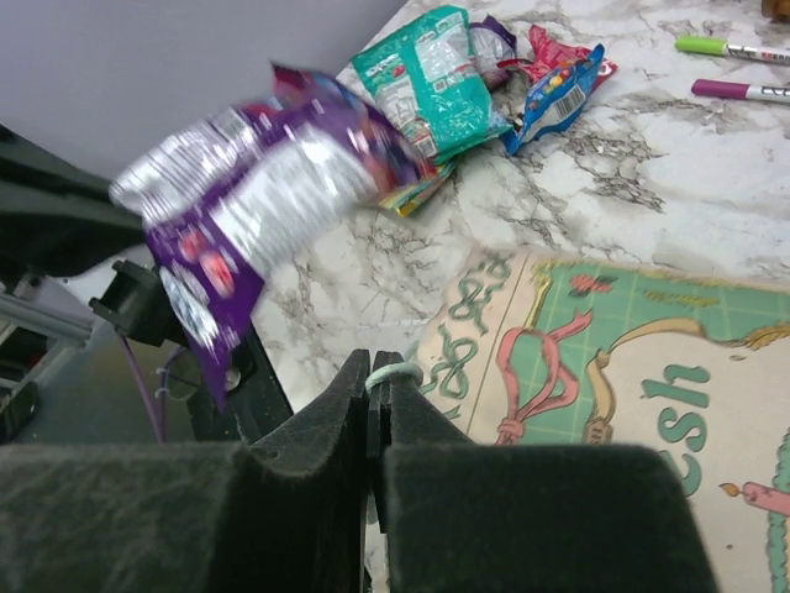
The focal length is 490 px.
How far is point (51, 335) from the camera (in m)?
0.788
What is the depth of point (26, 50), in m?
0.588
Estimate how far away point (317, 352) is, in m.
0.528
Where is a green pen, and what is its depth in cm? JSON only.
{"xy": [711, 46], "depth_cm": 42.1}
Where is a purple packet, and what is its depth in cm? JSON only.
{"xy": [245, 185], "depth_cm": 20.5}
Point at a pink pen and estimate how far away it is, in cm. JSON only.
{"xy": [720, 89], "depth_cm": 39.9}
